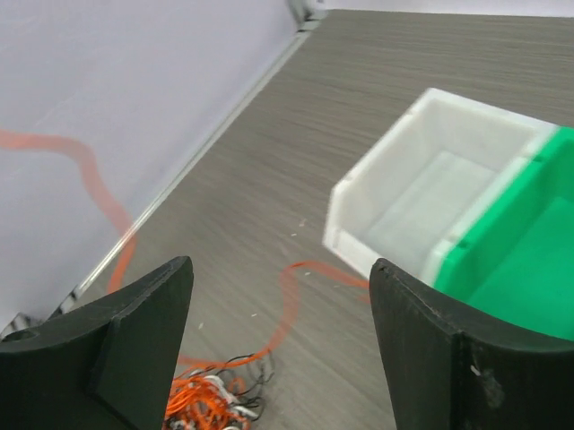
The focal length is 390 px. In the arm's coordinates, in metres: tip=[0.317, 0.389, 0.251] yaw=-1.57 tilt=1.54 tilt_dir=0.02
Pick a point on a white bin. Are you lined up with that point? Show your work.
White bin: pixel (413, 196)
Going straight down, the gripper lands at: (402, 400)
Offset right in the picture ≈ 0.050 m
Offset up in the picture ≈ 0.195 m
Picture right, in the arm's axes = (cos(yaw), sin(yaw)) = (cos(-1.57), sin(-1.57)) = (0.001, -1.000)
Picture up, in the arm's axes = (-sin(yaw), cos(yaw)) = (1.000, 0.001)
Move = offset right × picture right + offset up × picture up = 0.050 × (0.001, -1.000) + 0.195 × (1.000, 0.001) = (0.195, -0.050) m
Goal = tip + move = (0.317, 0.389) + (0.195, -0.050) = (0.512, 0.339) m
Distance to move = √(0.195² + (-0.050)²) = 0.201 m
Lined up (within 0.02 m)? 0.201 ≥ 0.02, so no
